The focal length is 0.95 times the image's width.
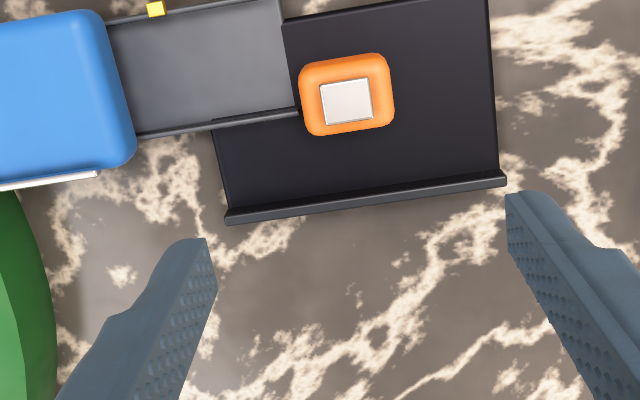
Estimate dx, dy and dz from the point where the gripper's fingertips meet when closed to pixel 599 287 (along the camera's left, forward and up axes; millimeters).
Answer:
(-41, -56, -4)

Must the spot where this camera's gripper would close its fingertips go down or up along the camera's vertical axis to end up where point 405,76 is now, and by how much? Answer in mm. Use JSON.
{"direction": "up", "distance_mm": 87}

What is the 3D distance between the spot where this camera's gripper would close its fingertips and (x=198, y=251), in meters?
0.042

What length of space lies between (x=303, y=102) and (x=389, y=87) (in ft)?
0.160

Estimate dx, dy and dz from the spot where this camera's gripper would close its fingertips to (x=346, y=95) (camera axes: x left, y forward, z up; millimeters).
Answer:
(-5, 166, 69)

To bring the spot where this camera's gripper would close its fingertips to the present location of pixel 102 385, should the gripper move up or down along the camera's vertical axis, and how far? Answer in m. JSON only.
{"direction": "down", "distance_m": 0.021}

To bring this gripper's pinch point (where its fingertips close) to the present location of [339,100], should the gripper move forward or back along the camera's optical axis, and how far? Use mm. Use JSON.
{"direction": "forward", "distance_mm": 167}

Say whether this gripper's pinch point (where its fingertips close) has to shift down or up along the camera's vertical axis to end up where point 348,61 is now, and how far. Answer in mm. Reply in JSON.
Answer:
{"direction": "up", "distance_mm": 89}

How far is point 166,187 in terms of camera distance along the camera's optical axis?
410 millimetres

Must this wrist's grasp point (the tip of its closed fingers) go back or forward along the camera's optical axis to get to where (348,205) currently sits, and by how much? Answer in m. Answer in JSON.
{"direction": "forward", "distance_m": 0.217}

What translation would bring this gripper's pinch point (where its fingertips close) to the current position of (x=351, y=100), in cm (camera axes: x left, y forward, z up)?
(-0.7, 16.7, 6.6)

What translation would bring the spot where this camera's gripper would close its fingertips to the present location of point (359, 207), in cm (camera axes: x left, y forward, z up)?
(-1.5, 21.8, 0.7)

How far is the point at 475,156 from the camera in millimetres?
387

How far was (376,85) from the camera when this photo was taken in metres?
0.337

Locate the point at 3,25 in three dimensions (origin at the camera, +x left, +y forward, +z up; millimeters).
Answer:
(171, 330, 94)

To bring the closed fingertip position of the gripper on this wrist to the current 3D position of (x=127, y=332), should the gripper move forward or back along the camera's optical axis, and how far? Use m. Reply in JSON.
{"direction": "back", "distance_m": 0.043}

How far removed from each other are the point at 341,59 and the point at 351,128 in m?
0.040

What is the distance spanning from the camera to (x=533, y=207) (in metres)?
0.148

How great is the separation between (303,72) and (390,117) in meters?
0.055

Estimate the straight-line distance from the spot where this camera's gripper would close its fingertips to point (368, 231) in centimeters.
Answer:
25.0
